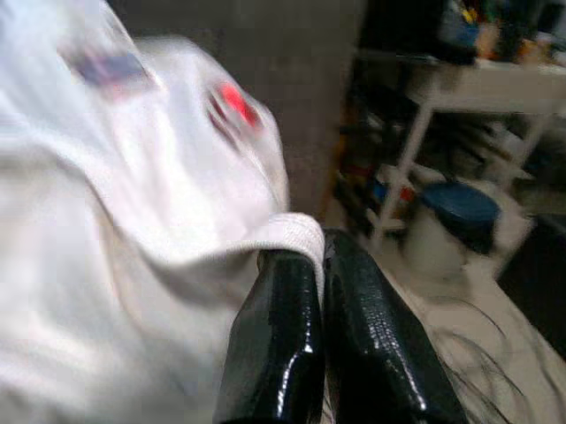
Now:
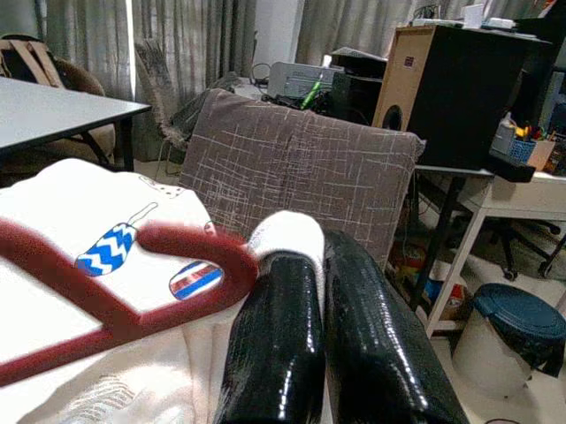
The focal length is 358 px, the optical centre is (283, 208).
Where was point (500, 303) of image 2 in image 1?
[443, 194]
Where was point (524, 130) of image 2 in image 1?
[471, 14]
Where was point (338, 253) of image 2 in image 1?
on the gripper
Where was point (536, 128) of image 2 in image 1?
[483, 11]
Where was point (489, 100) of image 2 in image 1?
out of view
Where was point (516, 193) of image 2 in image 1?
[459, 83]
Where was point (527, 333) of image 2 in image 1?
[466, 218]
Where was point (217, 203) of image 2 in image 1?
hidden
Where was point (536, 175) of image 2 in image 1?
[480, 63]
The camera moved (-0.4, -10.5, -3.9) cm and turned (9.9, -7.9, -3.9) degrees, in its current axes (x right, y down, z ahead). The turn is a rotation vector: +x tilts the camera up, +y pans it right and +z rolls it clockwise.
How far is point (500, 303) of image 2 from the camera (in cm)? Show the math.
In image 1: (443, 194)
Lens distortion: small
With the camera's turn undone = (443, 194) rotated by (-9.9, 7.9, 3.9) degrees = (507, 271)
Disparity in y = 271 - 303 = -32 px
Pixels from centre = 271 - 208 = 63 px
Depth = (focal length × move down - pixels from centre × move ahead) / disparity = (358 × (-10.5) - 63 × (-3.9)) / (-32) = (-3759 - (-245.7)) / (-32) = -3513.3 / (-32) = 109.8 cm
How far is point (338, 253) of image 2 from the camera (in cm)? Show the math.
In image 1: it moves with the camera, so can't triangulate
Estimated depth ≈ 8.1 cm
